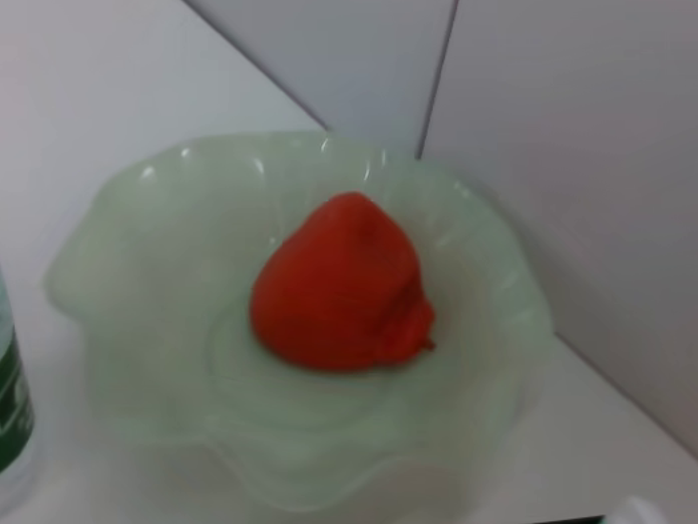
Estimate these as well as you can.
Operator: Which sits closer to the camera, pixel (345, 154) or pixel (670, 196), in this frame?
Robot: pixel (670, 196)
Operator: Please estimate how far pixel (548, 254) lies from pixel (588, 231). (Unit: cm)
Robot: about 3.5cm
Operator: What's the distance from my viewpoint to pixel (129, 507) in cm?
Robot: about 32.8cm
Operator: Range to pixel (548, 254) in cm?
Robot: about 40.9cm
